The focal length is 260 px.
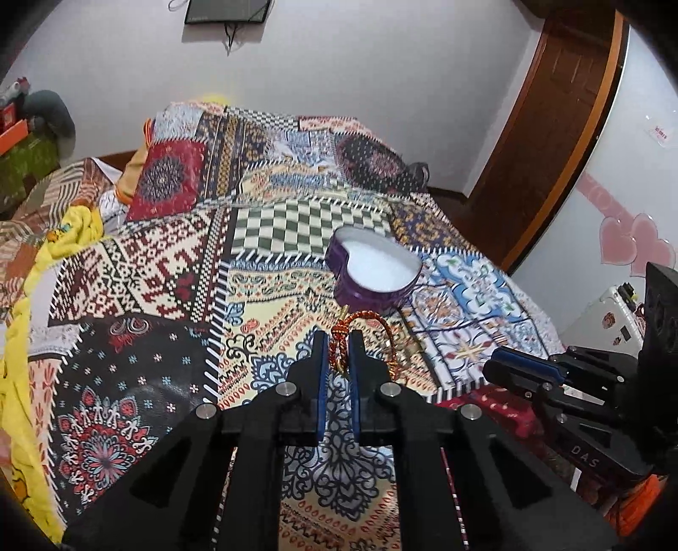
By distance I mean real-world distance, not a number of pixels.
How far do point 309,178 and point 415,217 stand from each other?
0.690 ft

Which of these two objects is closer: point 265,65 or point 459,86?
point 265,65

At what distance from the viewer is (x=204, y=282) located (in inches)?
8.72

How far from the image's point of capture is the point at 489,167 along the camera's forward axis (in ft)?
5.849

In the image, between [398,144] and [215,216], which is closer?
[215,216]

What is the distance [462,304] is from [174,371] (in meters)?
0.292

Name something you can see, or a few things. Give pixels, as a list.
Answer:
- red-gold bangle (365,335)

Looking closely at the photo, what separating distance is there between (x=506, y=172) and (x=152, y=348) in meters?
2.236

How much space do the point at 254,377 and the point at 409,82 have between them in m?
1.722

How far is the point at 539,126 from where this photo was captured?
1247 millimetres

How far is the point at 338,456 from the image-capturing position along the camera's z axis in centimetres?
13.2

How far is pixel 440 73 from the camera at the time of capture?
1222 mm

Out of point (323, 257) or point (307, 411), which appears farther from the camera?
point (323, 257)

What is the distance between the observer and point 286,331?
199 millimetres

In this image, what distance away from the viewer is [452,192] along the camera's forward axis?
2.075 m

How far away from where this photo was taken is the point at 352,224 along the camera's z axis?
333mm

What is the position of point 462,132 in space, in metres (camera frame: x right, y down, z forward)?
(0.940, -1.078, 1.622)

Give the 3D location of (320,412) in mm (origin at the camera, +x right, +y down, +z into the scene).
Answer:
(-6, 43, 73)
